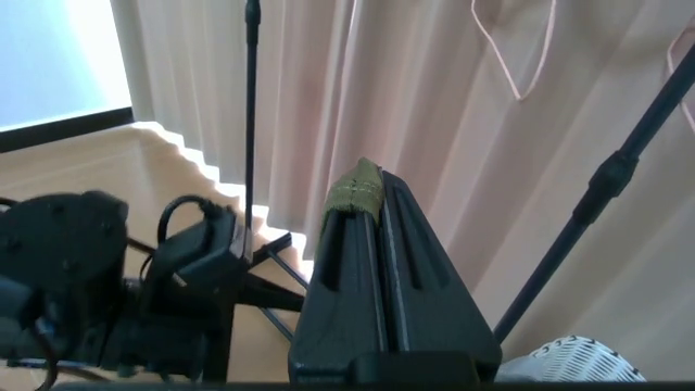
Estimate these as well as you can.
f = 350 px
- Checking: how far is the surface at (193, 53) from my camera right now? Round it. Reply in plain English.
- The depth is 106 cm.
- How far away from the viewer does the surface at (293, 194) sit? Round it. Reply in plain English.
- The surface at (293, 194) sits about 108 cm away.
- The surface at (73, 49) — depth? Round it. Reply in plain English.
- 146 cm, roughly.
